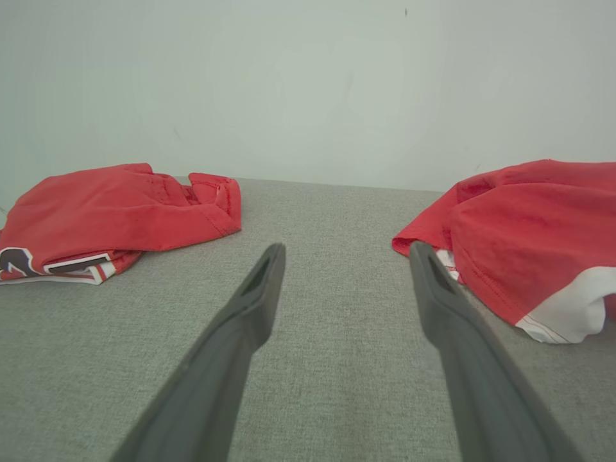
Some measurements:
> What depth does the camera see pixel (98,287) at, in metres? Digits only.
0.275
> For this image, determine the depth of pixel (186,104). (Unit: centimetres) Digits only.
61.9
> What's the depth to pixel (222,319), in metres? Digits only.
0.079
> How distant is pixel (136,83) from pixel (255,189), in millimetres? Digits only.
361
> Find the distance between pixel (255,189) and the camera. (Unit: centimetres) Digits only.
44.9
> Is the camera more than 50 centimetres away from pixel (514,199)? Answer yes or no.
No.
